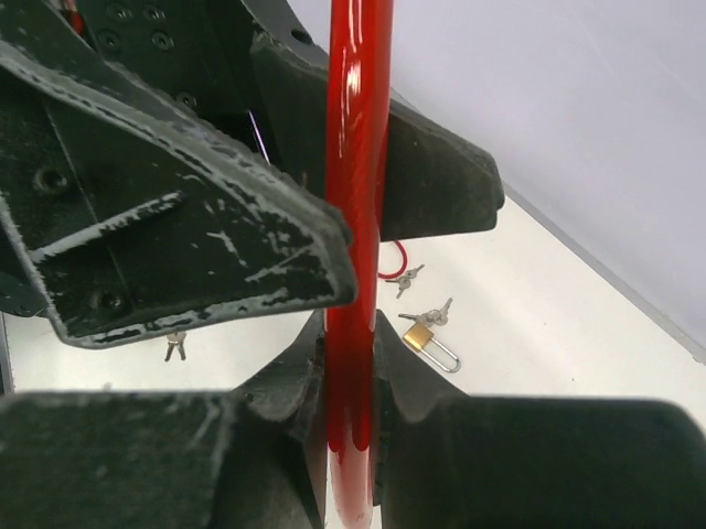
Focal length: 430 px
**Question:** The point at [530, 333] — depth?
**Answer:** About 52.8cm

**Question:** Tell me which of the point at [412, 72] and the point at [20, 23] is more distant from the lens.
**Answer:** The point at [412, 72]

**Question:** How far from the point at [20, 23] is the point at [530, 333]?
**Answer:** About 54.2cm

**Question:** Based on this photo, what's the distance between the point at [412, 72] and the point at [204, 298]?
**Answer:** About 80.7cm

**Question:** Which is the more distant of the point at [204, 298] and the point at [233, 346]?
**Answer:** The point at [233, 346]

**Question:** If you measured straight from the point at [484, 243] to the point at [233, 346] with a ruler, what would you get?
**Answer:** About 37.1cm

